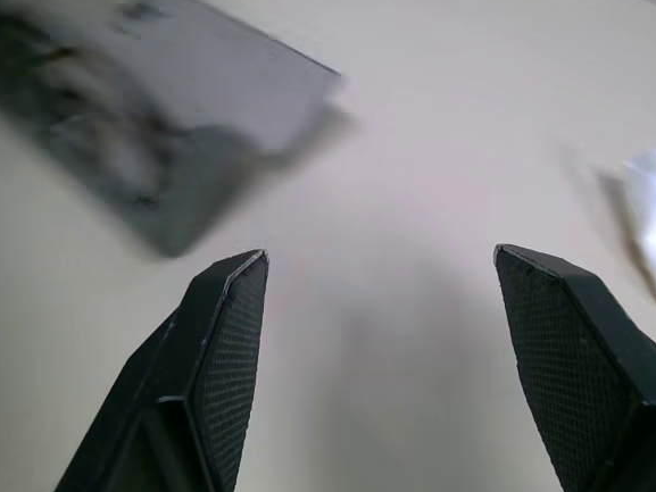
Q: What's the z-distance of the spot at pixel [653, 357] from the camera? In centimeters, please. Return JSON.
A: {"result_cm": 6.0}
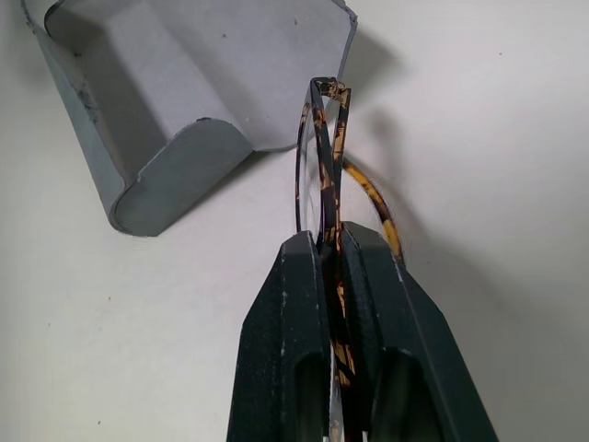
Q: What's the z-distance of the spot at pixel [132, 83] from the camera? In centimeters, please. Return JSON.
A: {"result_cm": 20.0}
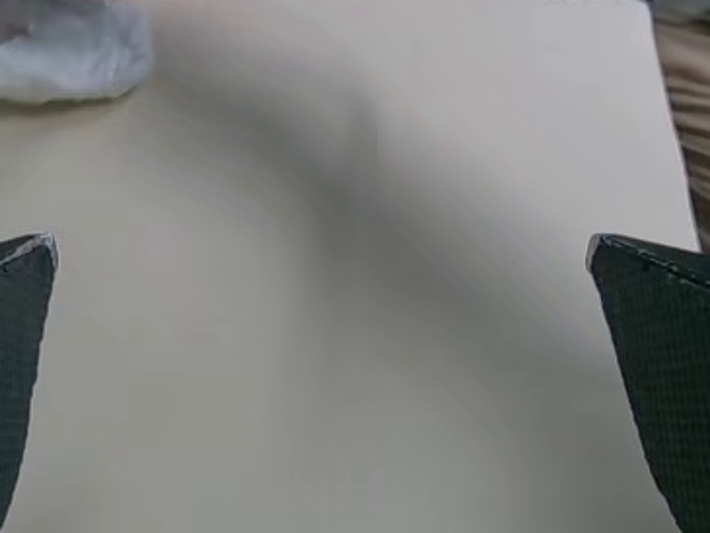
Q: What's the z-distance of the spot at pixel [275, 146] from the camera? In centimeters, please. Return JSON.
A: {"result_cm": 31.0}
